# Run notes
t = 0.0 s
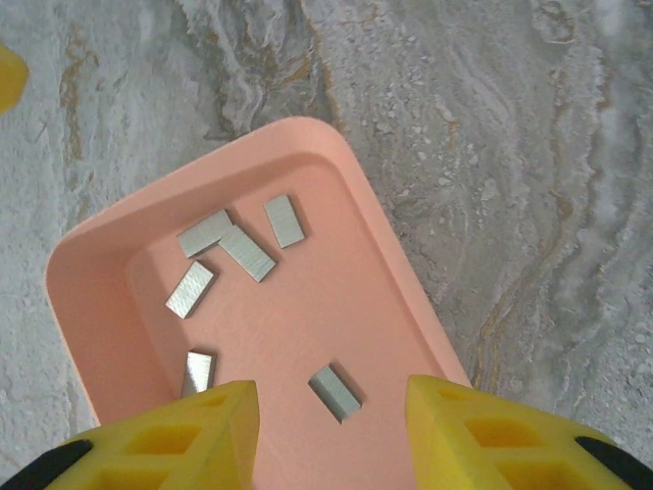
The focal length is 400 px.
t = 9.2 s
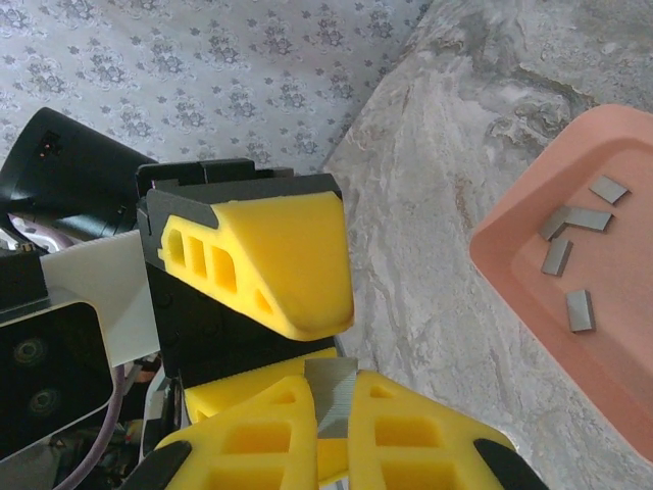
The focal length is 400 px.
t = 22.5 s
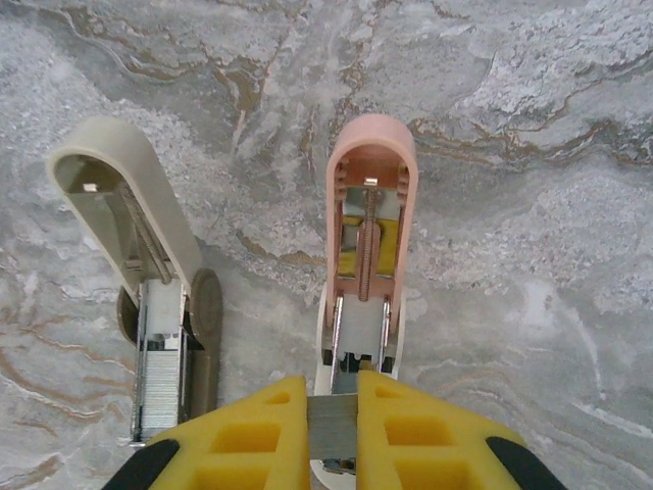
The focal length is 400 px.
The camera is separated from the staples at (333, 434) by 94 mm.
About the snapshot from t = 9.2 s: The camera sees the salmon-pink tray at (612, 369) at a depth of 224 mm.
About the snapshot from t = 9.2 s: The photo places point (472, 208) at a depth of 367 mm.
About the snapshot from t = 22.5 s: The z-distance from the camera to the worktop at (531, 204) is 154 mm.
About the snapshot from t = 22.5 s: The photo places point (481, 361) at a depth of 140 mm.
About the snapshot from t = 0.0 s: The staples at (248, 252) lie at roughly 184 mm from the camera.
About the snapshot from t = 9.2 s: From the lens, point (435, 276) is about 373 mm away.
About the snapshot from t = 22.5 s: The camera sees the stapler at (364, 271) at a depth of 119 mm.
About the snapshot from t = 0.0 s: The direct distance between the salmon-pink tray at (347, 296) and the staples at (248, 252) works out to 50 mm.
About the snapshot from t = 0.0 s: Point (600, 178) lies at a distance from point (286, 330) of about 160 mm.
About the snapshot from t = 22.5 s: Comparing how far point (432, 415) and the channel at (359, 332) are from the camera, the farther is the channel at (359, 332).
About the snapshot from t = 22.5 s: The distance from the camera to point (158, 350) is 131 mm.
